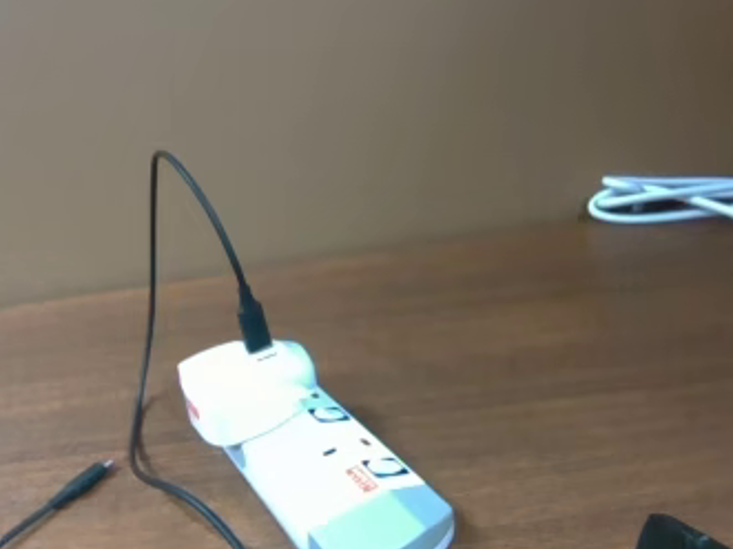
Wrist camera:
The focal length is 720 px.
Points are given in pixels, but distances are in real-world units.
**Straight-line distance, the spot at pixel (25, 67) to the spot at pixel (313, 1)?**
0.229m

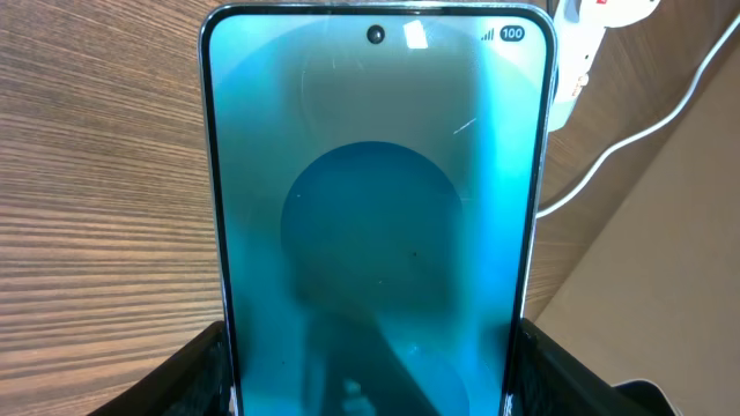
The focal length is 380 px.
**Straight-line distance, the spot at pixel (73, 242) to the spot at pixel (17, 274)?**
0.029m

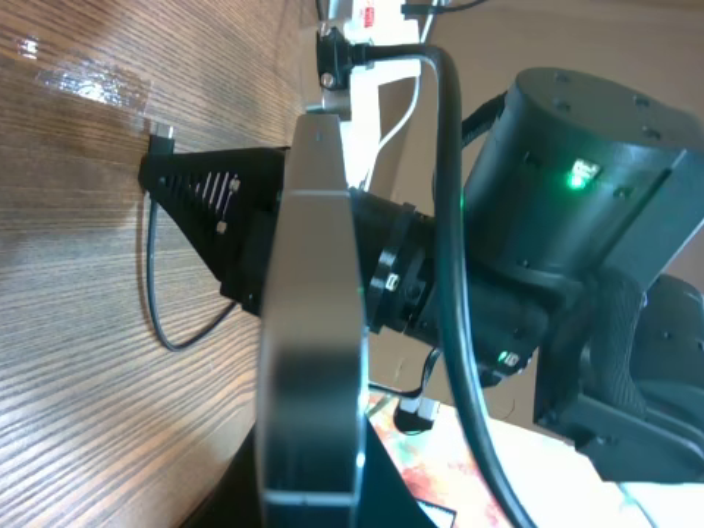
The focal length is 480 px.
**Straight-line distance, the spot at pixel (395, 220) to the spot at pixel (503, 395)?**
0.823m

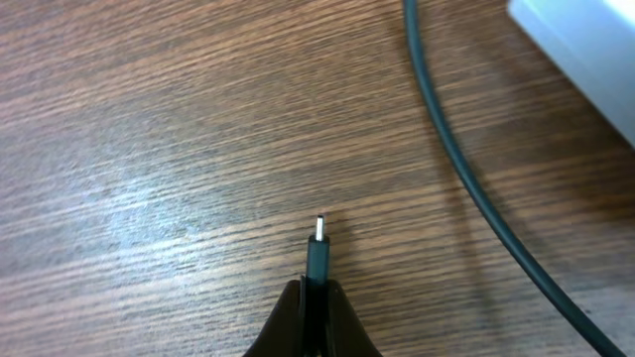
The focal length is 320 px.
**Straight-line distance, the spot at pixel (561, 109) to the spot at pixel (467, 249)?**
0.051m

